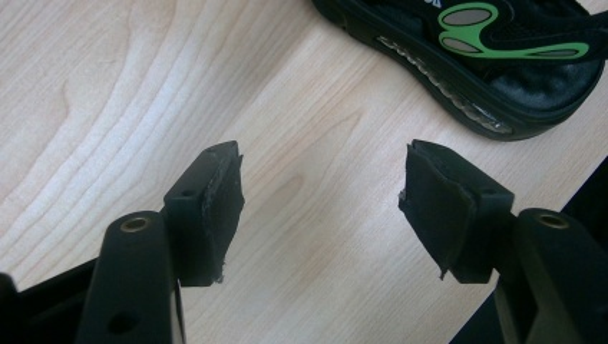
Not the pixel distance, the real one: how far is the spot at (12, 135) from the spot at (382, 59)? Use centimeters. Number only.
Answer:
21.0
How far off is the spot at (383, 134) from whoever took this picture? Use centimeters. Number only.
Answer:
17.7
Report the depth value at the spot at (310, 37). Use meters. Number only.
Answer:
0.175
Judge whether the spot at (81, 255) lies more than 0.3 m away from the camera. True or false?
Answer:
False
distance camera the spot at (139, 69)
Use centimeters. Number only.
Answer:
17.2
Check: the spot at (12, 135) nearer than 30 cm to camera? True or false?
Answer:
True
